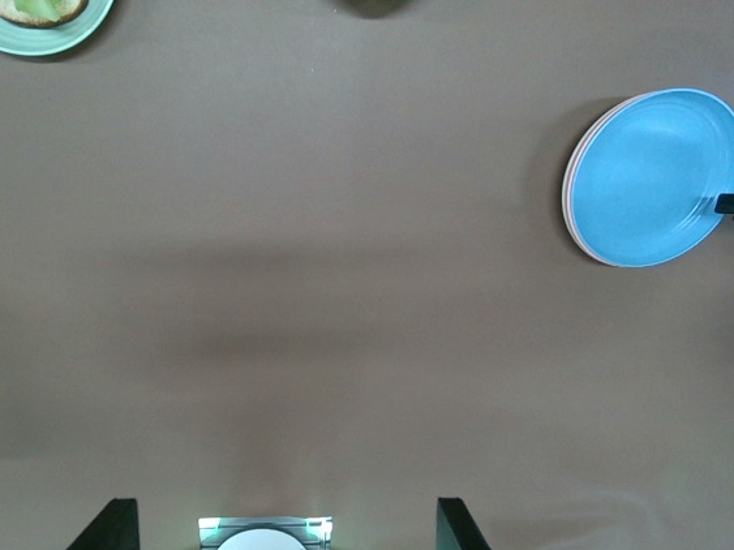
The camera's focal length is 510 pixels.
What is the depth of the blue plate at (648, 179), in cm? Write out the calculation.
Physical size ≈ 19.9 cm
Opposite edges: (650, 94), (650, 265)
Size in pixels = 265 - 94 = 171 px
Distance = focal length * physical size / size in pixels = 510 * 19.9 / 171 = 59.4 cm
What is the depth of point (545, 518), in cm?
77.9
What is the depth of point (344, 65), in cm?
53.4
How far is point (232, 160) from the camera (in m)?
0.56
